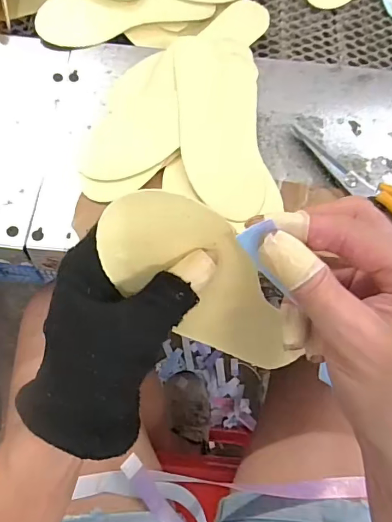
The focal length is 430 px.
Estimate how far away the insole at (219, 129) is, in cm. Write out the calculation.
Opposite edges: (211, 39), (228, 219)
Real span ≈ 16.8 cm
Span in pixels = √((228 − 211)² + (219 − 39)²) = 181 px
Depth = focal length × real span ÷ span in pixels = 430 × 16.8 ÷ 181 = 39.9 cm
